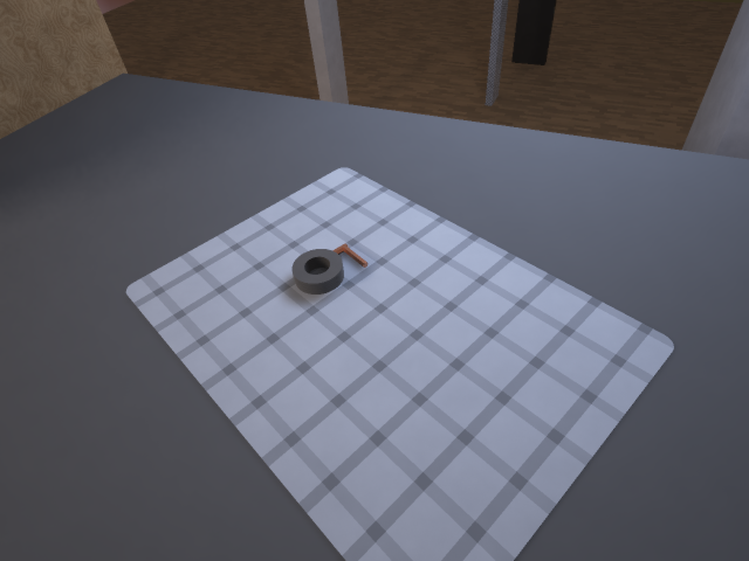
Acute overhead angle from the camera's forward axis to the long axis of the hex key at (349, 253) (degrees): 35
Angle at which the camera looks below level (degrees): 45
